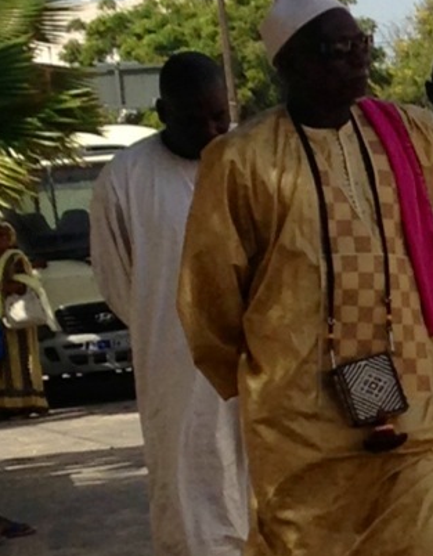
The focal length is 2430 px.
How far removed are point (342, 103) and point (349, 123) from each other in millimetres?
71

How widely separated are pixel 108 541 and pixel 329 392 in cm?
579

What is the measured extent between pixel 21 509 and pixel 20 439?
225 inches

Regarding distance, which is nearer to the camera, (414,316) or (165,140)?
(414,316)

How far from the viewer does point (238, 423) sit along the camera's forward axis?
6.76 metres

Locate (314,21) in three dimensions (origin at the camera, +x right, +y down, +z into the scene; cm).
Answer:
(23, -59, 561)

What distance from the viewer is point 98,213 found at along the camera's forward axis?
6.86 meters

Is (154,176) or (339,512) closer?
(339,512)

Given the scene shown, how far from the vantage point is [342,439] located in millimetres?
5495

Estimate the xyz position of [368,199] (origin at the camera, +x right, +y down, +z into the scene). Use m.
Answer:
(0.35, -0.18, 5.56)

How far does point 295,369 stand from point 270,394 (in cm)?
9

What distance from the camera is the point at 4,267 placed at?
20.1 metres

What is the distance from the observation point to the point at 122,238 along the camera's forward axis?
684cm

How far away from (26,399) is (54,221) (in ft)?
13.2

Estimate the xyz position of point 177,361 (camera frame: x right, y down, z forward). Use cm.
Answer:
(-11, 23, 674)

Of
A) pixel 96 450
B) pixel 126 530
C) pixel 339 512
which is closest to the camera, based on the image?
pixel 339 512

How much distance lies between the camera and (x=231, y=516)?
22.0 feet

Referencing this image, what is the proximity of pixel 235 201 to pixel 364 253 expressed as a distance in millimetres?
316

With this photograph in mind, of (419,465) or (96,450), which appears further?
(96,450)

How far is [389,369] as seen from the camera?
5.48 meters

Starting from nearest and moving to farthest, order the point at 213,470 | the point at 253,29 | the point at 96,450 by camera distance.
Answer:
the point at 213,470 < the point at 96,450 < the point at 253,29

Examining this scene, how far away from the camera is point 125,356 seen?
2283 cm

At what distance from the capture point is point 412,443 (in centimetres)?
550
